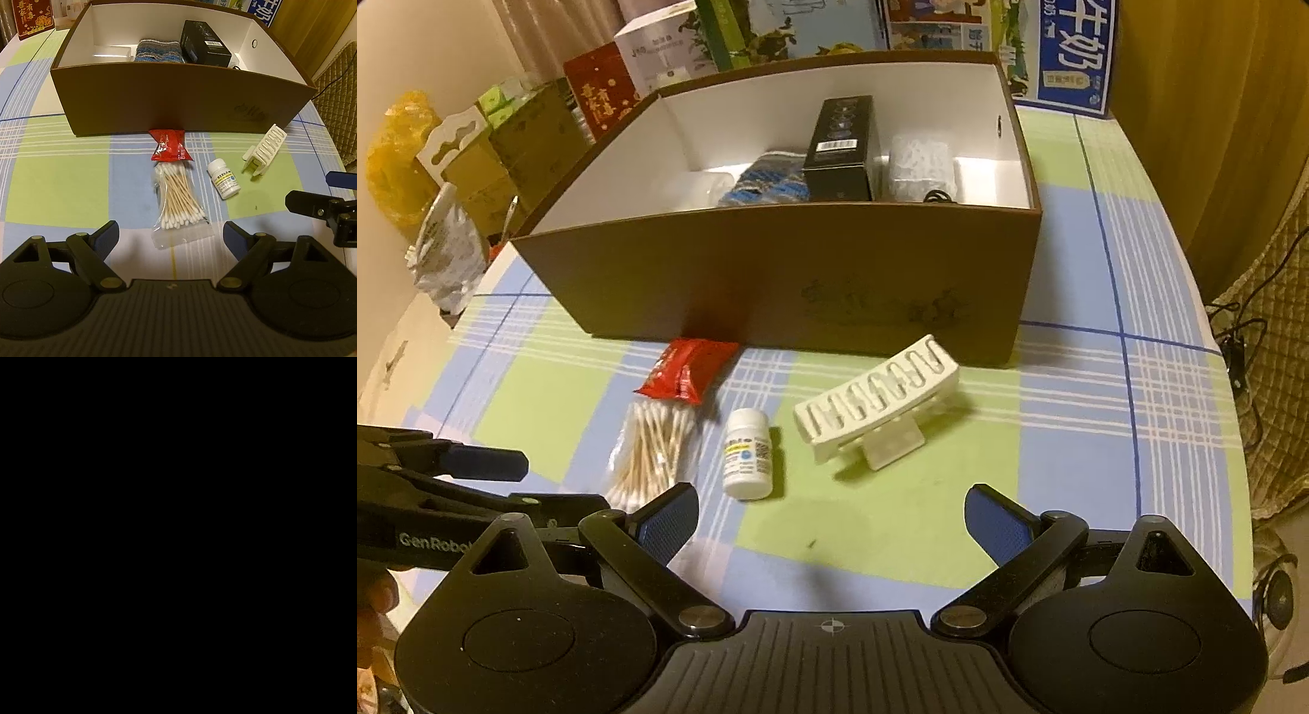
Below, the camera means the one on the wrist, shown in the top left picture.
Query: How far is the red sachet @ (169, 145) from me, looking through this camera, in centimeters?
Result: approx. 24.8 centimeters
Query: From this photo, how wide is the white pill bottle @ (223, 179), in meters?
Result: approx. 0.027 meters
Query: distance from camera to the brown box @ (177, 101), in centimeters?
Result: approx. 23.1 centimeters
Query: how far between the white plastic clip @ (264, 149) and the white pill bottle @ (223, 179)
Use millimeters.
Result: approx. 70 millimeters
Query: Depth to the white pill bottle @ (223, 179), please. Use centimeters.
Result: approx. 24.4 centimeters
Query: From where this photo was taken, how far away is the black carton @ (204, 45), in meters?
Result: approx. 0.273 meters
